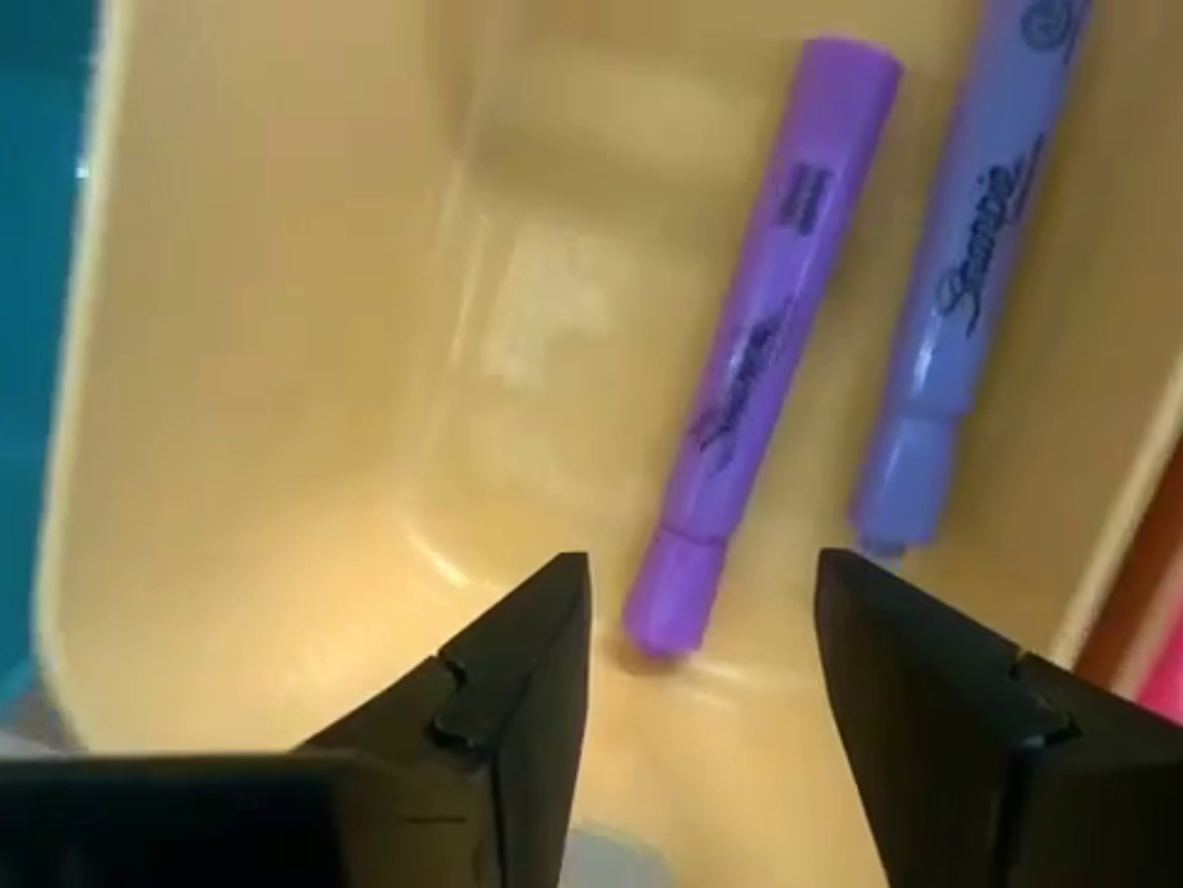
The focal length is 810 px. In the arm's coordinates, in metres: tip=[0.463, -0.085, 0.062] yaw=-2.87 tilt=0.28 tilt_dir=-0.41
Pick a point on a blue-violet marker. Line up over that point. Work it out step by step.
Blue-violet marker: pixel (974, 272)
Spot straight below the gripper: (736, 495)
Gap right in the image ≈ 0.041 m
Gap up in the image ≈ 0.043 m
Image right, in the arm's axes = (cos(yaw), sin(yaw)) = (cos(-2.87), sin(-2.87)) = (-0.963, -0.268)
Image up, in the arm's axes = (-sin(yaw), cos(yaw)) = (0.268, -0.963)
Move = gap right × image right + gap up × image up = 0.041 × (-0.963, -0.268) + 0.043 × (0.268, -0.963) = (-0.028, -0.052) m
Goal = tip + move = (0.463, -0.085) + (-0.028, -0.052) = (0.435, -0.137) m
Length of the move = √((-0.028)² + (-0.052)²) = 0.059 m
Lined up before the move (within 0.02 m)? 0.059 ≥ 0.02, so no
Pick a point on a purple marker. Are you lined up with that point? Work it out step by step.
Purple marker: pixel (757, 351)
Spot straight below the gripper: (736, 495)
Gap right in the image ≈ 0.004 m
Gap up in the image ≈ 0.028 m
Image right, in the arm's axes = (cos(yaw), sin(yaw)) = (cos(-2.87), sin(-2.87)) = (-0.963, -0.268)
Image up, in the arm's axes = (-sin(yaw), cos(yaw)) = (0.268, -0.963)
Move = gap right × image right + gap up × image up = 0.004 × (-0.963, -0.268) + 0.028 × (0.268, -0.963) = (0.004, -0.028) m
Goal = tip + move = (0.463, -0.085) + (0.004, -0.028) = (0.467, -0.113) m
Length of the move = √(0.004² + (-0.028)²) = 0.028 m
Lined up (within 0.02 m)? 0.028 ≥ 0.02, so no
